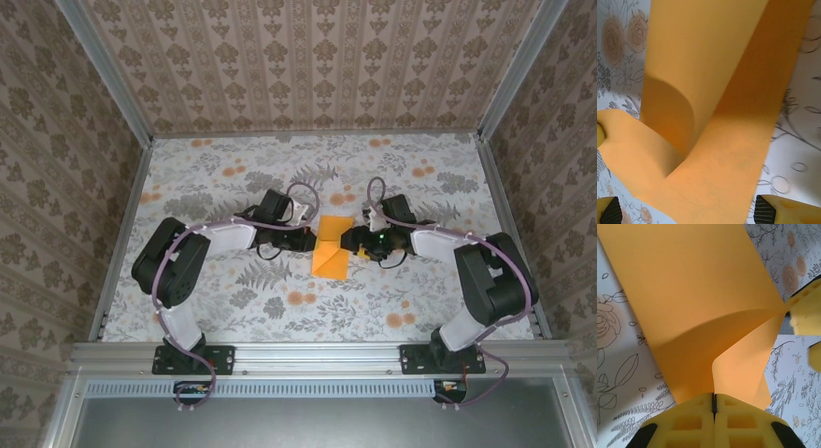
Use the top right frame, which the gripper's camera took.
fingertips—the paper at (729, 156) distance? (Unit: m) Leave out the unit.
0.043
